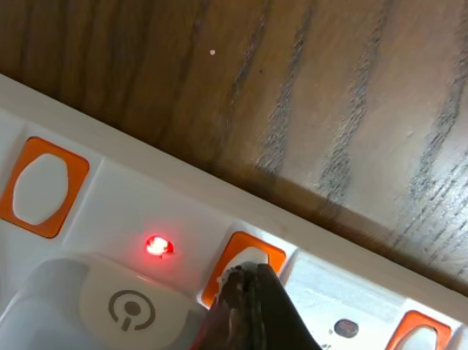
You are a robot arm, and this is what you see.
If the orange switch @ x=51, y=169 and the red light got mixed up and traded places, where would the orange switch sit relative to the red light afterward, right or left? Right
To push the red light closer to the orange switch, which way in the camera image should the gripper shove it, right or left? Left
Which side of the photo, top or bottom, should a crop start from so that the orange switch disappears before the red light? Top
